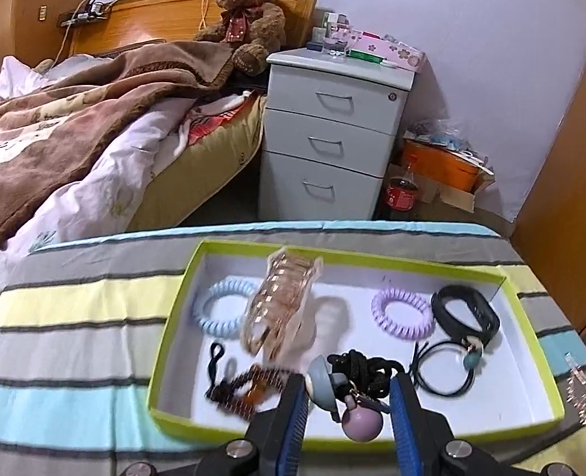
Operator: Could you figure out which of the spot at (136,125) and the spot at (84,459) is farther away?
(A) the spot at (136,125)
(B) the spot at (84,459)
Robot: (A)
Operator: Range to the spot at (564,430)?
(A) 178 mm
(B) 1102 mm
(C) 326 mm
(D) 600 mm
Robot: (A)
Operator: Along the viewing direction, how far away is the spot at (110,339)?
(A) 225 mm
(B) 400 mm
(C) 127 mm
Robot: (A)
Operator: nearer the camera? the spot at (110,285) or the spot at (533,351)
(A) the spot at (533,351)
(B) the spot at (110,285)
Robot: (A)
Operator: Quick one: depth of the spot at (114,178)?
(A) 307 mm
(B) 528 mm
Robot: (B)
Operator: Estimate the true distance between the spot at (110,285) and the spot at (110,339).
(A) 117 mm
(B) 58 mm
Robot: (B)
